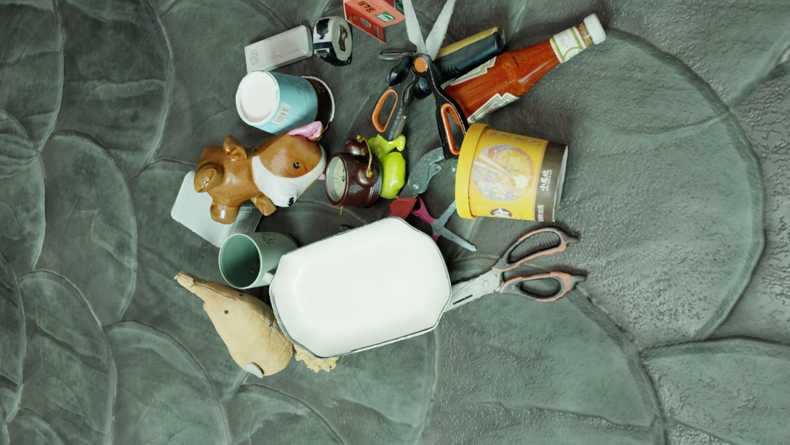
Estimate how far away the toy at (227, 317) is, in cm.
85.4
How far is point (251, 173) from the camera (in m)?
0.75
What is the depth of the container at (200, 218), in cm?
92.7
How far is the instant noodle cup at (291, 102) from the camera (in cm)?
84.2
